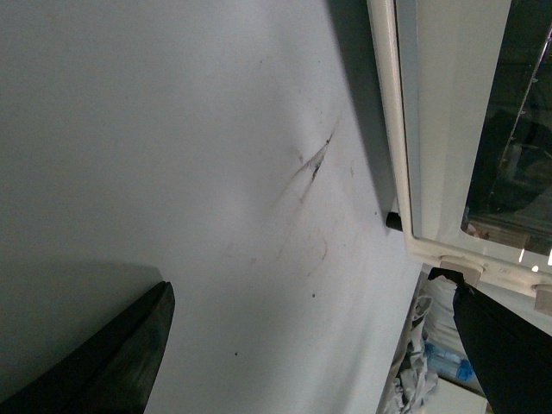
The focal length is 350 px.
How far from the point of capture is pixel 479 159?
0.558 ft

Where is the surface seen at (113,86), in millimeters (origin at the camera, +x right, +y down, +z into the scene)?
(-35, -27, 73)

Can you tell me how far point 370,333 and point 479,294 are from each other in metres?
0.344

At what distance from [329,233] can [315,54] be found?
0.338 ft

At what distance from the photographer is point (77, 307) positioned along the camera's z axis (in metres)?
0.079

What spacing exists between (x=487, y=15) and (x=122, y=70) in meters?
0.108

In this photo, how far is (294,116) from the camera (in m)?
0.139

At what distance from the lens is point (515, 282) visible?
0.285 m

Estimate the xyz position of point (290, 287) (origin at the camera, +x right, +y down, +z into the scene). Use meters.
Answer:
(0.007, 0.039, 0.177)

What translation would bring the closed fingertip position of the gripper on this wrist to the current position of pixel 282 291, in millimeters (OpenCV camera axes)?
(-6, 18, 69)

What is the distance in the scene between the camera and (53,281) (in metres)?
0.073

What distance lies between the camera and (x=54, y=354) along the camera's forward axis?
0.253ft

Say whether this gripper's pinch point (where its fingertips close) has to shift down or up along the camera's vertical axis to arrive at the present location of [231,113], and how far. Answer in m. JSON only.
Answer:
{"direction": "up", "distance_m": 0.052}

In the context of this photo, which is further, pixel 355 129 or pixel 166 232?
pixel 355 129

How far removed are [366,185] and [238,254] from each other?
0.149 metres

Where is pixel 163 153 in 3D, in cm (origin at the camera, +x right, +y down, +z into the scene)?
(-2.9, -1.5, 8.8)

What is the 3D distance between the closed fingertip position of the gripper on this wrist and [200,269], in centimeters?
3.5

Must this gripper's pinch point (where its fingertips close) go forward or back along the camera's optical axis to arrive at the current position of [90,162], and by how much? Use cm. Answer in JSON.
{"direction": "back", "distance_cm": 2.9}

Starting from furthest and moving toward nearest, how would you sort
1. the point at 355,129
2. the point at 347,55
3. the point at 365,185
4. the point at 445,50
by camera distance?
the point at 365,185
the point at 355,129
the point at 347,55
the point at 445,50

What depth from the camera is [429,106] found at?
15.0cm

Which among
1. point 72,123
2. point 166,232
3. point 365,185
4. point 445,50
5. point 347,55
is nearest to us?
point 72,123

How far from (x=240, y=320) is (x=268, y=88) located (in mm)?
91

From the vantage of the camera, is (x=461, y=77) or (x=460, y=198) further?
(x=460, y=198)

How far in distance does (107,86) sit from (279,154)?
2.94 inches

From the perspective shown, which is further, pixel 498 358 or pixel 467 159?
pixel 467 159

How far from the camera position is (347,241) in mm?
243

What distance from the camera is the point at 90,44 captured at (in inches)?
2.63
